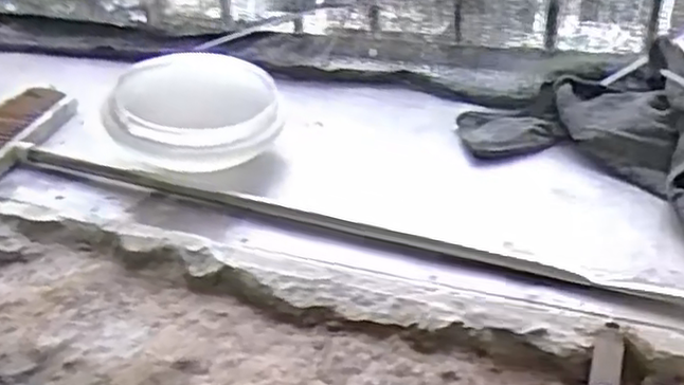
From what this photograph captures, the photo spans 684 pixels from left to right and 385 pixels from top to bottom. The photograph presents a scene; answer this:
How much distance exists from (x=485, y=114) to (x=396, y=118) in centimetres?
10.8

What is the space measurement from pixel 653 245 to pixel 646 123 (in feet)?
0.509

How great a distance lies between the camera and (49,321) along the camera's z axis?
2.158 ft

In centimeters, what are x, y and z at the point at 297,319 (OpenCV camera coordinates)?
(-3.9, 11.1, 63.6)

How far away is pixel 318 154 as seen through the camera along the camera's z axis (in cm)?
92.8

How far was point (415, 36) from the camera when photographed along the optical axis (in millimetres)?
1008

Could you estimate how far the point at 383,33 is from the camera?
1.027 meters

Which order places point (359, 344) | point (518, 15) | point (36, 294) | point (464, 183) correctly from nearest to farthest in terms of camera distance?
point (359, 344) < point (36, 294) < point (464, 183) < point (518, 15)

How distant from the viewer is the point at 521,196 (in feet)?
2.573

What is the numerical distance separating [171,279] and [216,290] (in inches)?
1.85

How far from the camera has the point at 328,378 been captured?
58.3 centimetres

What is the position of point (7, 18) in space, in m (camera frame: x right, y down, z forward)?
(-0.555, -0.289, 1.211)

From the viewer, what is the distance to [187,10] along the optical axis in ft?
3.597

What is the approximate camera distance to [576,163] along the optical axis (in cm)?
78.5

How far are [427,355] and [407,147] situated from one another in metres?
0.341

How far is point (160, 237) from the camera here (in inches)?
28.02

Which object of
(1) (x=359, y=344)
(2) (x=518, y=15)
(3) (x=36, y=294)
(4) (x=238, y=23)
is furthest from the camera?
(4) (x=238, y=23)

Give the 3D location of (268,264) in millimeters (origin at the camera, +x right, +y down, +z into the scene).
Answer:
(-68, 67, 677)

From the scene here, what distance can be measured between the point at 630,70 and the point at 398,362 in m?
0.485

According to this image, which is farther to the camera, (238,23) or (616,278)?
(238,23)

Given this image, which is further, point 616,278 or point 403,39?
point 403,39

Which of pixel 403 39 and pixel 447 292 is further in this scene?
pixel 403 39

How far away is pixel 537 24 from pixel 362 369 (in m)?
0.562
